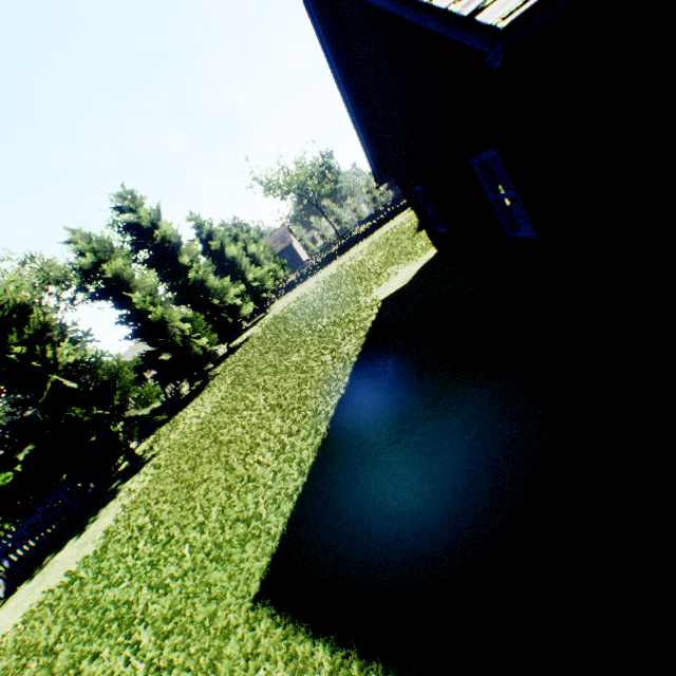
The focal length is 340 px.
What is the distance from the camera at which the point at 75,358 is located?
12.1m

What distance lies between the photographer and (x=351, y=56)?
28.5 feet

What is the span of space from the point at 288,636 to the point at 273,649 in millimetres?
194

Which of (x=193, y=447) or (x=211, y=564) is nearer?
(x=211, y=564)

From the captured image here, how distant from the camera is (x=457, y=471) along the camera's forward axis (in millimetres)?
3723

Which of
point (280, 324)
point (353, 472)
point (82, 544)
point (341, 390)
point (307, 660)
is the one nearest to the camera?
point (307, 660)

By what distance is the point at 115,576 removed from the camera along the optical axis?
6535mm

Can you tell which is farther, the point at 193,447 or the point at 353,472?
the point at 193,447

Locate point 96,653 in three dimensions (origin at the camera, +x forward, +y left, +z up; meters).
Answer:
(4.83, 3.45, -4.50)

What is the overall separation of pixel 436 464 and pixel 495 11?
4364 millimetres

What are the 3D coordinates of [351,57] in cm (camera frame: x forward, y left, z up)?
(871, -34, 723)

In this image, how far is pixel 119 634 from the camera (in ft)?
16.2

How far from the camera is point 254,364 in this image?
1564 cm

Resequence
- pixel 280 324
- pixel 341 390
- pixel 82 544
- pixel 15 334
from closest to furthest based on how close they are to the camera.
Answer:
pixel 341 390 < pixel 82 544 < pixel 15 334 < pixel 280 324

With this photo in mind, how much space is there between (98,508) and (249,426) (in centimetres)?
703

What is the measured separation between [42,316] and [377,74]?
1272 centimetres

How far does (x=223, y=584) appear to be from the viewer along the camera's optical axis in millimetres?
4441

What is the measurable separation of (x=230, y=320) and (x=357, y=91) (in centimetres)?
1824

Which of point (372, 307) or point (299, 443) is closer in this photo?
point (299, 443)

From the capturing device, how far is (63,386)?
12.6 meters

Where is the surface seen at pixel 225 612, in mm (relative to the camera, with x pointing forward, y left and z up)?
(4082, 1359, -3310)

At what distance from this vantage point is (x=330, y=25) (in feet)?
26.1

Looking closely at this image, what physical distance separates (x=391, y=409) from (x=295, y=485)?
1.95m
